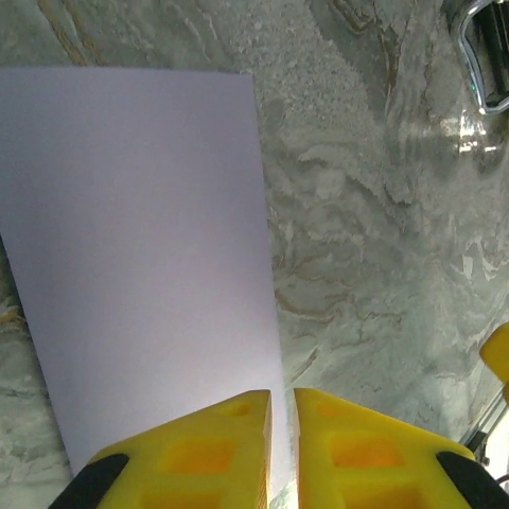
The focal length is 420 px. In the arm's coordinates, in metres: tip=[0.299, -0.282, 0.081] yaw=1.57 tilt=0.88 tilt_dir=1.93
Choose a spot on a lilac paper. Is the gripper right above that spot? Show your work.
Lilac paper: at (124, 172)
Going straight down, the gripper lands at: (129, 339)
Gap right in the picture ≈ 0.001 m
Gap up in the picture ≈ 0.055 m
Picture right, in the arm's axes = (cos(yaw), sin(yaw)) = (cos(1.57), sin(1.57)) = (0.001, 1.000)
Picture up, in the arm's axes = (-sin(yaw), cos(yaw)) = (-1.000, 0.001)
Move = gap right × picture right + gap up × picture up = 0.001 × (0.001, 1.000) + 0.055 × (-1.000, 0.001) = (-0.055, 0.001) m
New position = tip + move = (0.299, -0.282) + (-0.055, 0.001) = (0.244, -0.281) m
Length of the move = √((-0.055)² + 0.001²) = 0.055 m
Lined up (within 0.02 m)? 0.055 ≥ 0.02, so no
